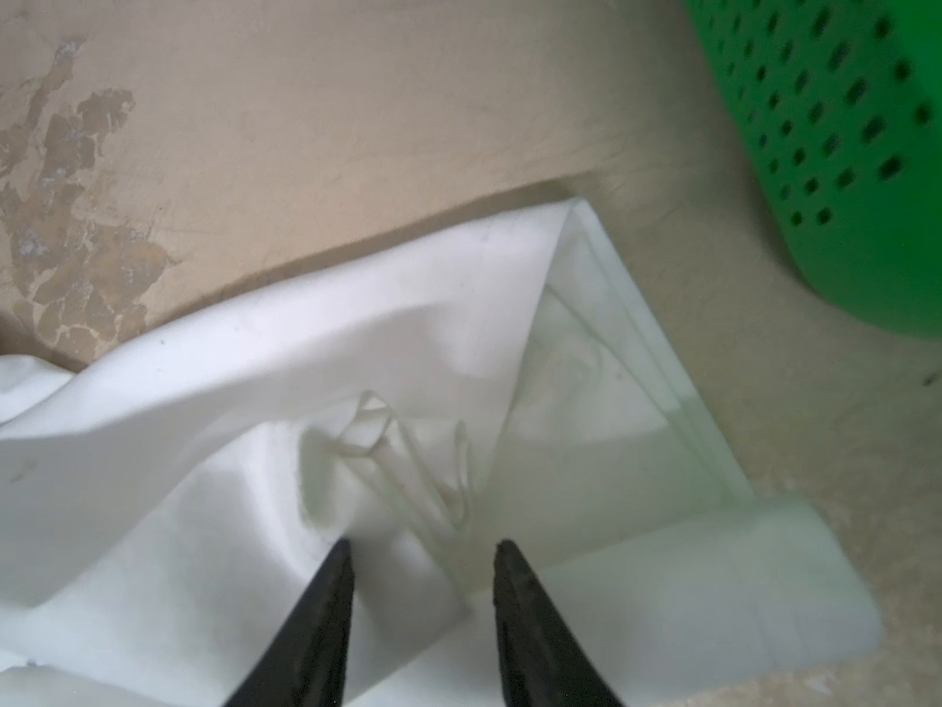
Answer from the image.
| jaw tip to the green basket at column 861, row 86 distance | 12.9 cm |
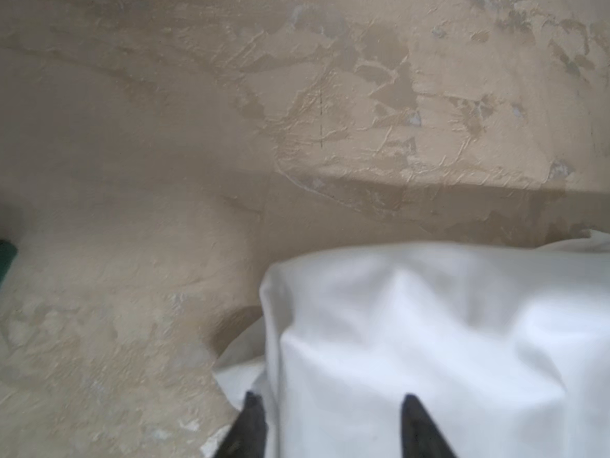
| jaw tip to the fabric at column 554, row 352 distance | 13.9 cm |
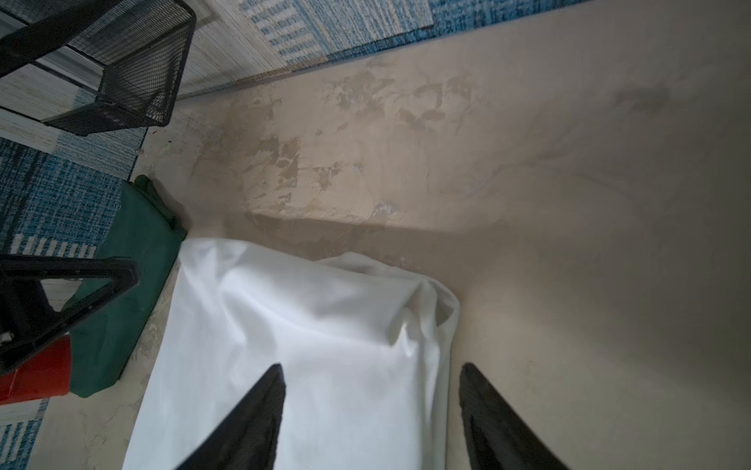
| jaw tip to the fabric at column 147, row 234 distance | 41.5 cm |
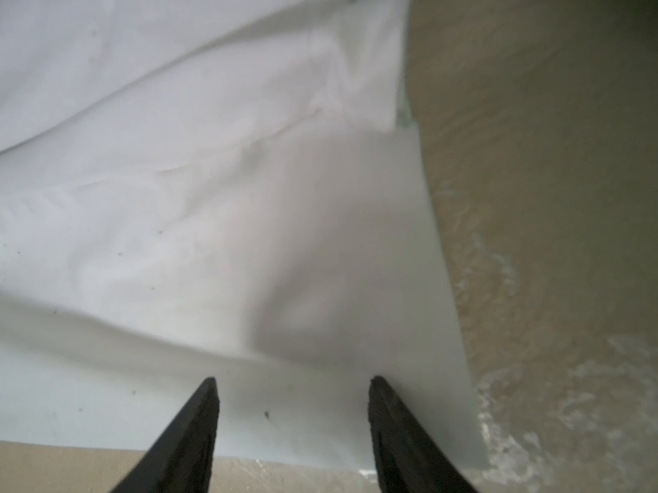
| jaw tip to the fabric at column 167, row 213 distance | 8.2 cm |
